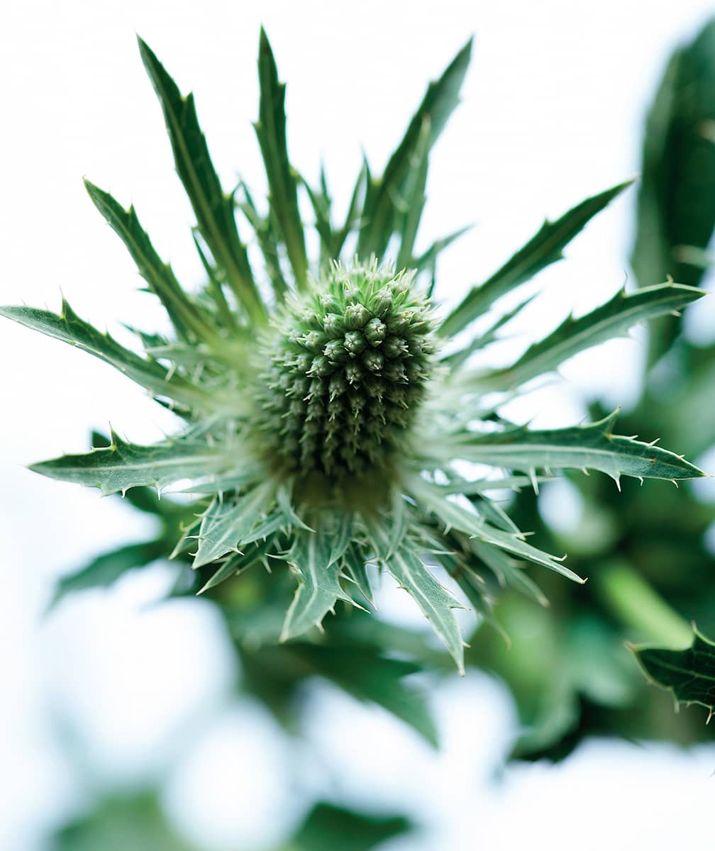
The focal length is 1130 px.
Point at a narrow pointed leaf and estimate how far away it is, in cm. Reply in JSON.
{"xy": [203, 184], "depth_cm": 11.3}
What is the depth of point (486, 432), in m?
0.12
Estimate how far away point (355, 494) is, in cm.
11.8
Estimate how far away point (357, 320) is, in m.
0.11
